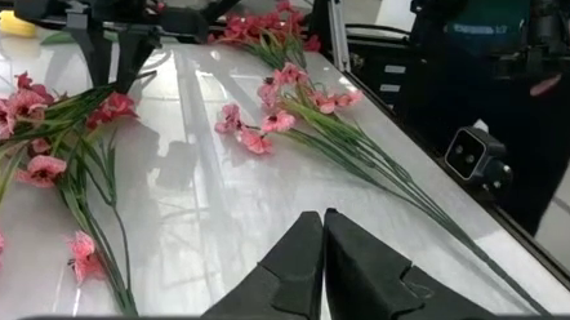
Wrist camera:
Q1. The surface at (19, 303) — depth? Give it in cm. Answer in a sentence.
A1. The camera sees the surface at (19, 303) at a depth of 23.2 cm.

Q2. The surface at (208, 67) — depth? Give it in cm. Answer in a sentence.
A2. The camera sees the surface at (208, 67) at a depth of 59.5 cm.

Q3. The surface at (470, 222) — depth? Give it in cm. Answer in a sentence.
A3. The camera sees the surface at (470, 222) at a depth of 37.6 cm.

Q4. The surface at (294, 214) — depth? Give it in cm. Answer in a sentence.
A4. The camera sees the surface at (294, 214) at a depth of 34.3 cm.

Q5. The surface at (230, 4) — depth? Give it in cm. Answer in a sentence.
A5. The camera sees the surface at (230, 4) at a depth of 72.0 cm.

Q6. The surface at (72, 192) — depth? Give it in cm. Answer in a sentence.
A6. The camera sees the surface at (72, 192) at a depth of 30.5 cm.

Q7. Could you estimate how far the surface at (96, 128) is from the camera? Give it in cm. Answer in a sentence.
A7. Looking through the camera, the surface at (96, 128) is about 38.4 cm away.

